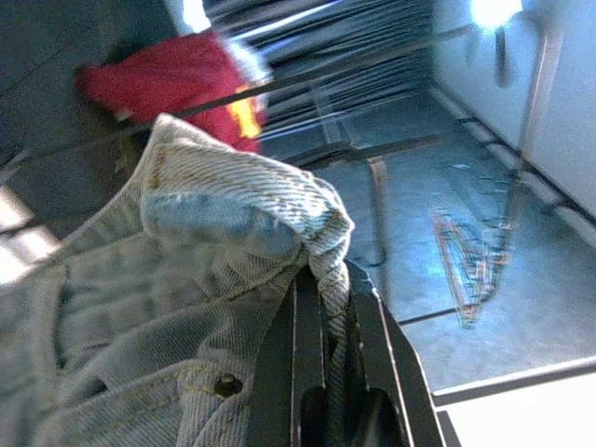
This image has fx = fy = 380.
What's the camera's distance to pixel (101, 401)?
a) 9.9cm
b) 18.9cm
a
At what distance from the camera does the denim at (250, 243) appear?
a) 5.4cm
b) 9.9cm
c) 18.4cm
b
How far is pixel (67, 412) from me, looking through this camera?
a) 22.2cm
b) 10.6cm
c) 46.5cm
b
Estimate the real-world distance between pixel (101, 401) and the denim at (250, 243).
a) 5.7cm
b) 1.3cm
c) 0.6cm
d) 2.7cm
a
